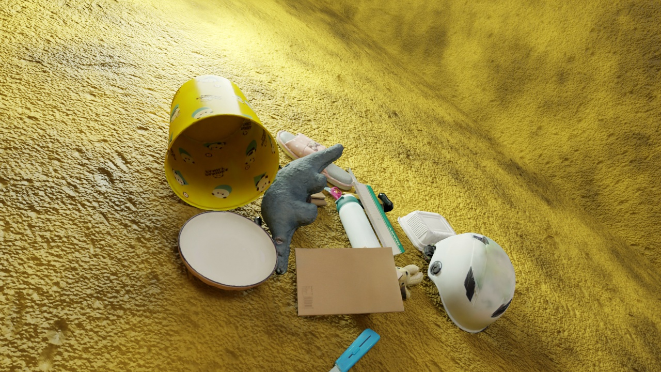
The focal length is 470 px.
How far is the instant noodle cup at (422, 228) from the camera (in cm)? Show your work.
Edge pixels: (406, 235), (444, 217)
Real size across the view ≈ 12.4 cm
Apparent size = √((444 - 406)² + (235 - 217)²) = 42 px
Distance = focal length · real size / apparent size = 470 · 12.4 / 42 = 138.8 cm
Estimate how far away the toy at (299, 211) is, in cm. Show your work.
Edge pixels: (342, 148), (275, 269)
Real size across the view ≈ 30.5 cm
Apparent size = √((342 - 275)² + (269 - 148)²) = 138 px
Distance = focal length · real size / apparent size = 470 · 30.5 / 138 = 103.9 cm
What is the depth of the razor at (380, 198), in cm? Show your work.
Edge pixels: (343, 192), (390, 211)
Real size across the view ≈ 14.3 cm
Apparent size = √((390 - 343)² + (211 - 192)²) = 51 px
Distance = focal length · real size / apparent size = 470 · 14.3 / 51 = 131.8 cm
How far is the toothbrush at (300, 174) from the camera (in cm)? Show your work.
Edge pixels: (277, 172), (327, 182)
Real size across the view ≈ 14.0 cm
Apparent size = √((327 - 277)² + (182 - 172)²) = 51 px
Distance = focal length · real size / apparent size = 470 · 14.0 / 51 = 129.0 cm
